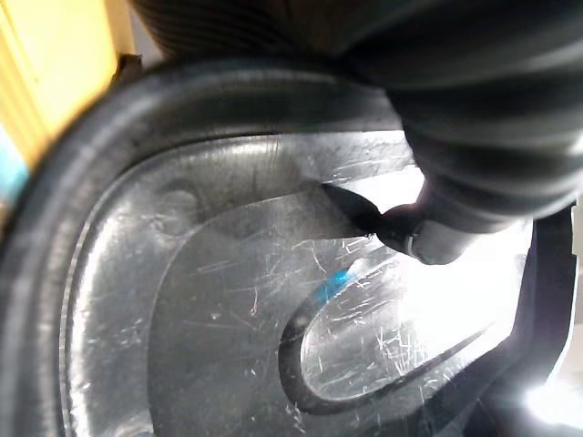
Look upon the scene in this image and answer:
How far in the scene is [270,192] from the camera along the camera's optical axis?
8.5 centimetres

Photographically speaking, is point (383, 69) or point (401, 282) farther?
point (401, 282)

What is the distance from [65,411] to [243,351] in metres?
0.045

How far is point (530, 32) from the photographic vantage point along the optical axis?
0.145ft

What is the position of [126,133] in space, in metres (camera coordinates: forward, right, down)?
(0.057, -0.036, -0.019)

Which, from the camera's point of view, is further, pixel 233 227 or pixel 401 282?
pixel 401 282

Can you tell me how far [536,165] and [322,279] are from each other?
0.216 ft

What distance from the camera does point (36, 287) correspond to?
5.4cm

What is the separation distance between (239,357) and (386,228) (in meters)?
0.065

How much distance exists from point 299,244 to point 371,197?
0.032 meters

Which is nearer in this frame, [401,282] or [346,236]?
[346,236]

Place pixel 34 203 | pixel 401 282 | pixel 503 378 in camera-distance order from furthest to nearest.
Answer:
pixel 503 378
pixel 401 282
pixel 34 203

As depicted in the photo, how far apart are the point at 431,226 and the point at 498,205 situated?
0.019m

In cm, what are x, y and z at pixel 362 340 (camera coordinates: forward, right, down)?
(11.8, 2.6, 4.8)

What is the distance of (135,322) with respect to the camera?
2.96 inches

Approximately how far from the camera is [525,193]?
0.221ft

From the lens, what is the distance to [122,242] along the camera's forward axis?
67mm

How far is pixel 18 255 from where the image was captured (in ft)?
0.166

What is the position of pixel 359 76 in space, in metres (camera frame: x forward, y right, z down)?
(0.070, 0.015, -0.038)

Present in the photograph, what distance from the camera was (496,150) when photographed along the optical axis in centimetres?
6.2

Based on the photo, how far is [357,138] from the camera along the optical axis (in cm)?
8.9

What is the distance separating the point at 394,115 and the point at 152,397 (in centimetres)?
10.9

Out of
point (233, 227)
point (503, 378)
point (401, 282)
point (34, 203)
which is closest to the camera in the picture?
point (34, 203)
